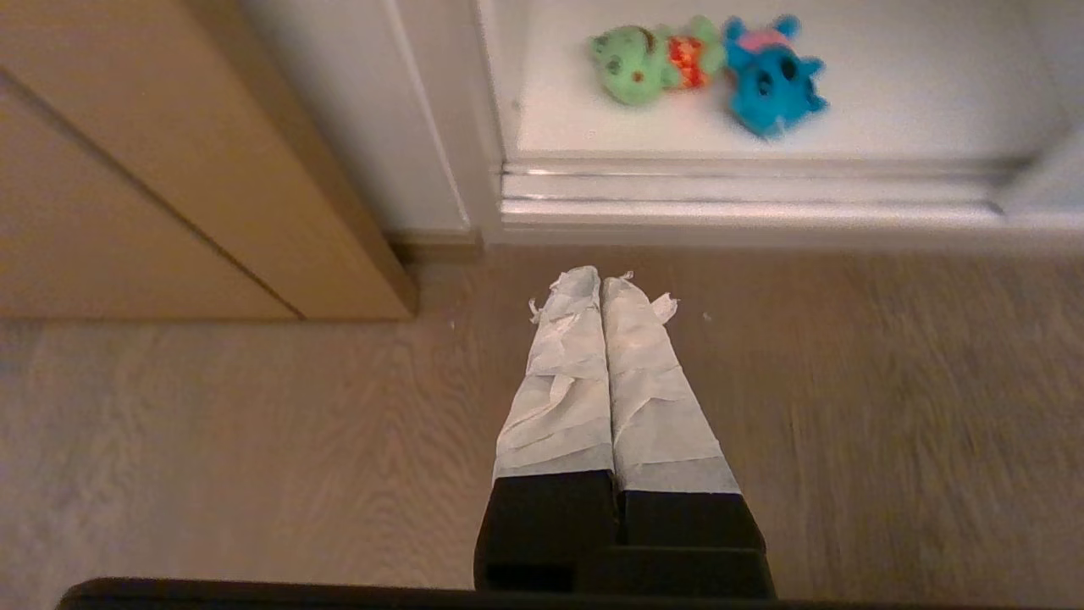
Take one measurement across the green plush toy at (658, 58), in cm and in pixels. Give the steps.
Actual size ≈ 16.9 cm
Endpoints: (598, 72), (722, 45)
Size in the image = √((722 − 598)² + (72 − 45)²) = 127 px
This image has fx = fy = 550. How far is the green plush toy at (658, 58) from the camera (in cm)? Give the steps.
Distance = focal length × actual size / size in the image = 550 × 16.9 / 127 = 73.2 cm
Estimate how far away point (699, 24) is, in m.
0.774
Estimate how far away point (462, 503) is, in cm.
66.4
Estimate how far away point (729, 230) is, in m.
0.747
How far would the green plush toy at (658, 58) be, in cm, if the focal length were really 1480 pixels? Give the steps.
Distance = focal length × actual size / size in the image = 1480 × 16.9 / 127 = 196.9 cm
